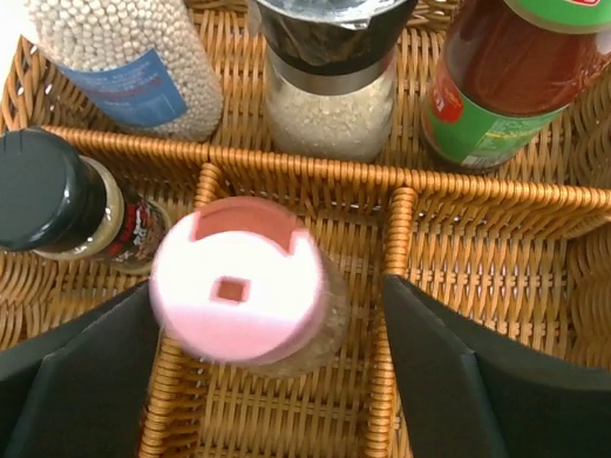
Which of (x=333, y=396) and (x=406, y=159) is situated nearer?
(x=333, y=396)

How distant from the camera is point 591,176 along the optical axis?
218mm

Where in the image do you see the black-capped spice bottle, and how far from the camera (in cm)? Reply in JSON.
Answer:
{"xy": [26, 191], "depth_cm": 14.0}

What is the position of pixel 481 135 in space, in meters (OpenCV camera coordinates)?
(0.070, -0.037, 0.185)

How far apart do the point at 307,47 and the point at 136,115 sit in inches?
3.96

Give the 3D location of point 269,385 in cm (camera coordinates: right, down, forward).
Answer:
(-1.8, 7.6, 22.4)

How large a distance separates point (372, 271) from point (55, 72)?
0.187 metres

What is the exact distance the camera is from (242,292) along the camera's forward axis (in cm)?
12.4

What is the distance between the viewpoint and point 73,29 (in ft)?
0.482

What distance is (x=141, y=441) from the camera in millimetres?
180

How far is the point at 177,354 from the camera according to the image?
18.1 centimetres

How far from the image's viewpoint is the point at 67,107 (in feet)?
0.759

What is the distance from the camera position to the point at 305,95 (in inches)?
6.93

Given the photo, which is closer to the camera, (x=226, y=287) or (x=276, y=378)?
(x=226, y=287)

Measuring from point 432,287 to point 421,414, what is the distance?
12.7 centimetres

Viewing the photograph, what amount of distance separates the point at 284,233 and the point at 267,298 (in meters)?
0.019

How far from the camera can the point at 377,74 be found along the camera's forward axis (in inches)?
6.58

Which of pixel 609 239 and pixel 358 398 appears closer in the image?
pixel 609 239
